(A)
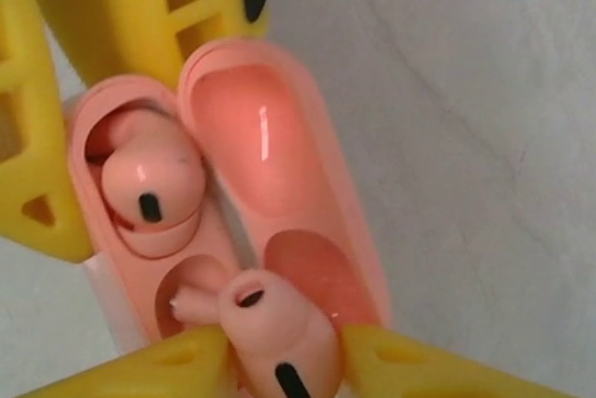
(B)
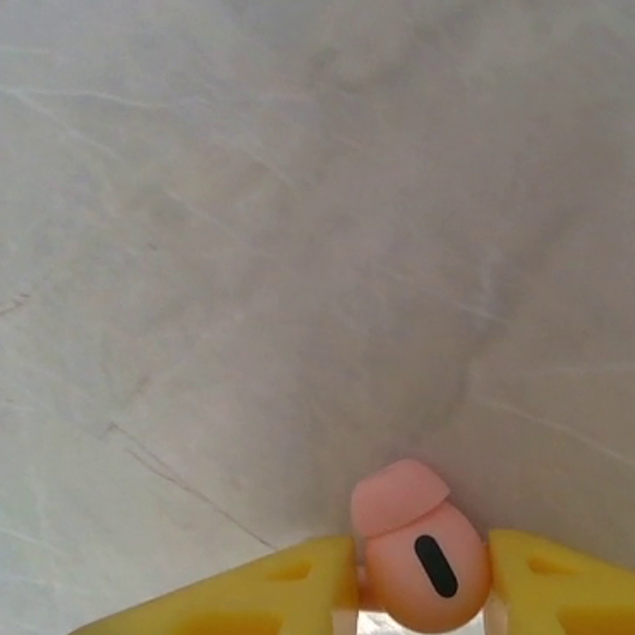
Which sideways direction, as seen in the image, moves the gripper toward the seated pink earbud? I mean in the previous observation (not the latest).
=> Left
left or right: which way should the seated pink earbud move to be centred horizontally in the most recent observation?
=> Left
